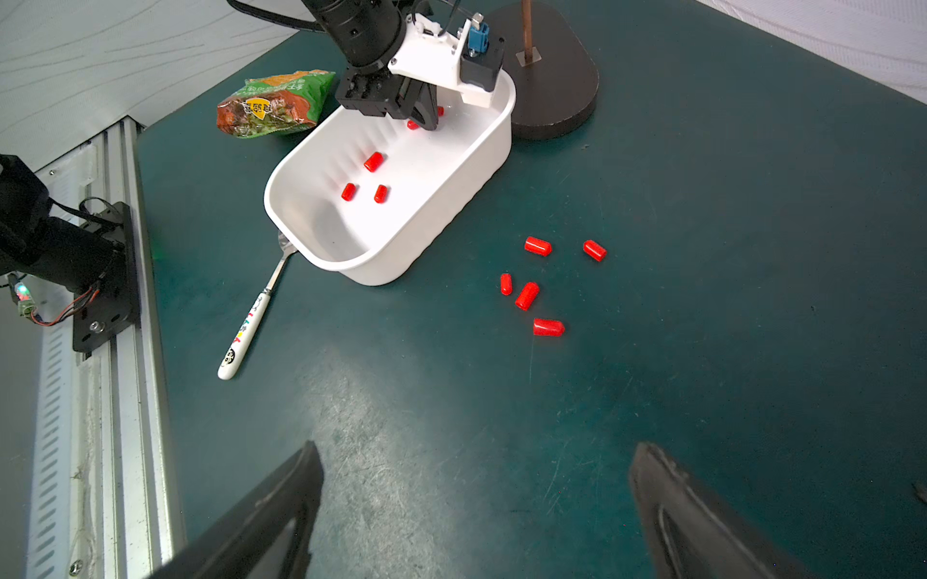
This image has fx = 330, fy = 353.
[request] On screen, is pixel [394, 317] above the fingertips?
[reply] Yes
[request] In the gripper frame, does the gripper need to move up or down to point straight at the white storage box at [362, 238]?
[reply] Down
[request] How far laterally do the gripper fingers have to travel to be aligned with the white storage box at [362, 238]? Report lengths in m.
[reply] Left: 0.121 metres
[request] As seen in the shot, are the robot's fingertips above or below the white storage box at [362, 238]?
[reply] Below
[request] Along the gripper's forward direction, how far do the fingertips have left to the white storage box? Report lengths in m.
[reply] 0.279 metres
